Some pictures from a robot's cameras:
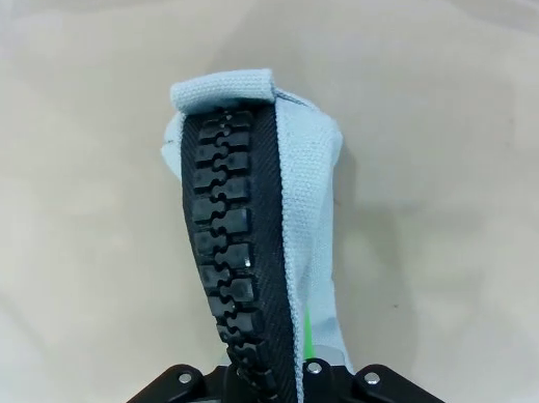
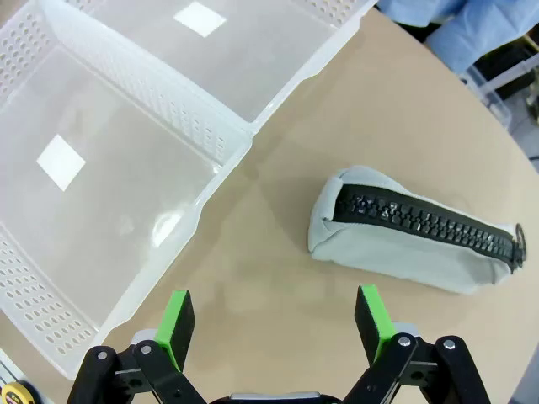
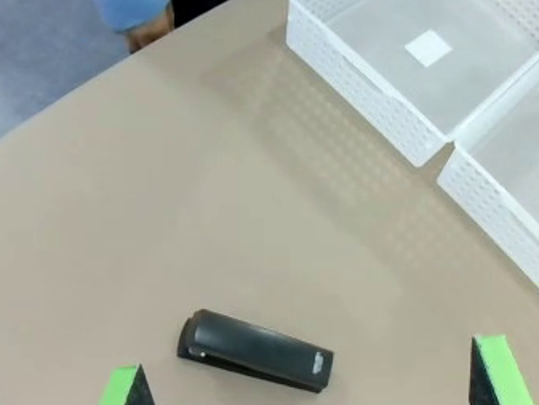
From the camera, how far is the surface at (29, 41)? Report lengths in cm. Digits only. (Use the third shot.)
165.8

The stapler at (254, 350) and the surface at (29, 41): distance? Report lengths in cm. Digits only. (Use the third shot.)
157.0

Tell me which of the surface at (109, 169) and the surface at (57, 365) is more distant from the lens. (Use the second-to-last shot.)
surface at (109, 169)

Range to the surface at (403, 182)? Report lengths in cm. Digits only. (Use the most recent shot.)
54.9

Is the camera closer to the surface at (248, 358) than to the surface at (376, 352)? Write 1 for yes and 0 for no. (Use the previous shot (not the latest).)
0

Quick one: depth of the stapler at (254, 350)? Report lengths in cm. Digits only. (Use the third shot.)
41.3

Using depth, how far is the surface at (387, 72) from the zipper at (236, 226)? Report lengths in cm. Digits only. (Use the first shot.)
12.3

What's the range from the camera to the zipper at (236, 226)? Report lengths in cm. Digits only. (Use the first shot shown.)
7.4

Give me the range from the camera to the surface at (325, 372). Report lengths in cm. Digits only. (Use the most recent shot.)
42.8

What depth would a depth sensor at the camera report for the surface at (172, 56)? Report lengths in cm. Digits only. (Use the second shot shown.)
27.4

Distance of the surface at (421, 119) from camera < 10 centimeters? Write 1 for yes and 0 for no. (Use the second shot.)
0

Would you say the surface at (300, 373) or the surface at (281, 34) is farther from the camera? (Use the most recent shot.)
surface at (281, 34)

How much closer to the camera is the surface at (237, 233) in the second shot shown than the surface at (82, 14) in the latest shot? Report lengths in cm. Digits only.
146.1

